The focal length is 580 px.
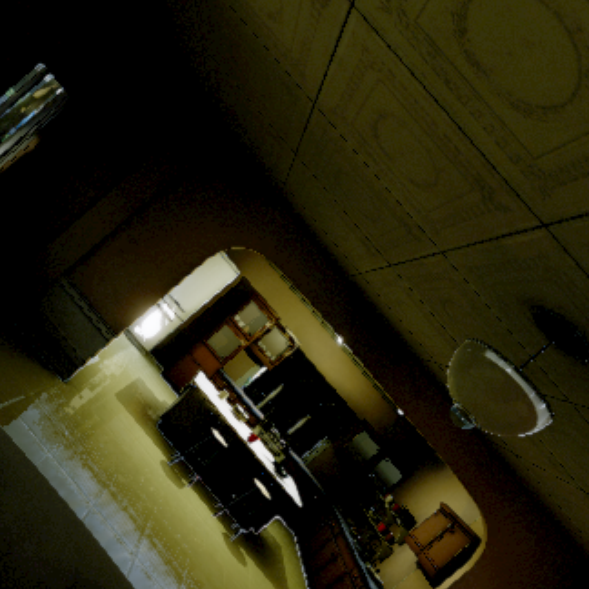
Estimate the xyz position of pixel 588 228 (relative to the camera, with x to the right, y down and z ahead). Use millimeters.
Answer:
(878, -201, 1907)

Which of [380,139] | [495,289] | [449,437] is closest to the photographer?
[380,139]

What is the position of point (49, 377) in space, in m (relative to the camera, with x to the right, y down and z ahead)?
(-2.37, 0.80, 5.33)

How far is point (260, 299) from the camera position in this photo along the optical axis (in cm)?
1010

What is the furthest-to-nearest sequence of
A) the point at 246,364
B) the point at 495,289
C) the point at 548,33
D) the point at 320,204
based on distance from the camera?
the point at 246,364
the point at 320,204
the point at 495,289
the point at 548,33

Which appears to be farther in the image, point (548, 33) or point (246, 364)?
point (246, 364)

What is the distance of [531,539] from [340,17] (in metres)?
5.57

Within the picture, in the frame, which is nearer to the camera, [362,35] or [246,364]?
[362,35]

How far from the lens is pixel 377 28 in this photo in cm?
204

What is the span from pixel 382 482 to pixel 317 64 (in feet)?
30.8

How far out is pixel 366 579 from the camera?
739cm

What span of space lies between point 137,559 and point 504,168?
12.5 feet

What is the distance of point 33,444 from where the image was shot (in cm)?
410

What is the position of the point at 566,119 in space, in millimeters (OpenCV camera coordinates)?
(693, -456, 1625)

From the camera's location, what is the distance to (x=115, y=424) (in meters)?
6.02

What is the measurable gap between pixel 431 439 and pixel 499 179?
430cm

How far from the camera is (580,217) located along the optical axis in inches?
75.0

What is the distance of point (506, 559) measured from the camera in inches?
236

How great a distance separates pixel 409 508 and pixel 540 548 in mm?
3715

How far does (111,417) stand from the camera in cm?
608

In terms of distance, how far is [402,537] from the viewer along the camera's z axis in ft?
28.8

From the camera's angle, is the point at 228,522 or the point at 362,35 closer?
the point at 362,35

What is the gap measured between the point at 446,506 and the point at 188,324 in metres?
5.28
